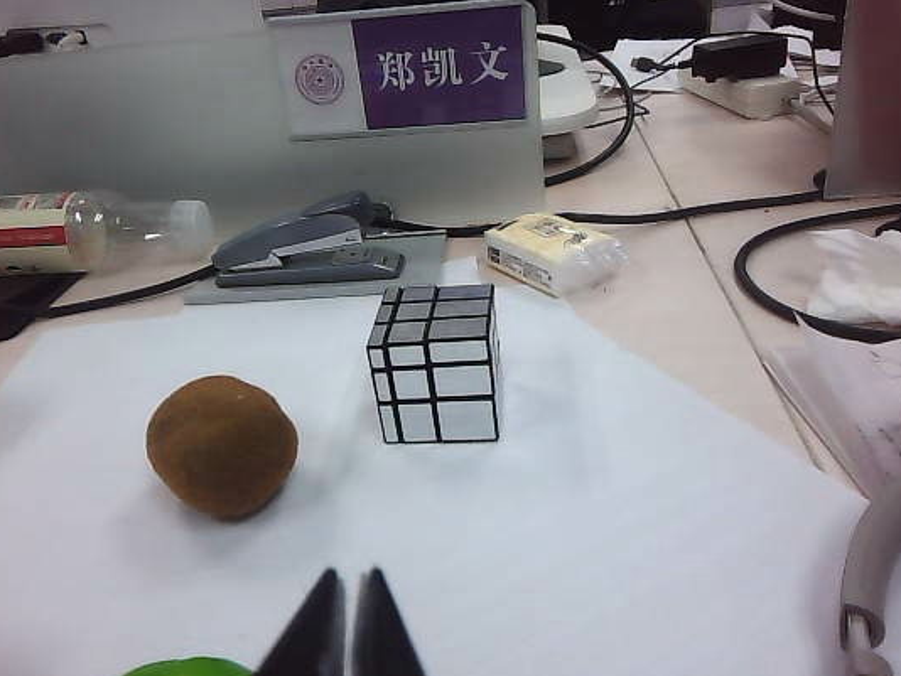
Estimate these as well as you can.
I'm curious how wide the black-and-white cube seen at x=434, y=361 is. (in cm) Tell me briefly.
The black-and-white cube seen at x=434, y=361: about 6.0cm.
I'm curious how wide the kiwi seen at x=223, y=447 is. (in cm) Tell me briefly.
The kiwi seen at x=223, y=447: about 6.8cm.
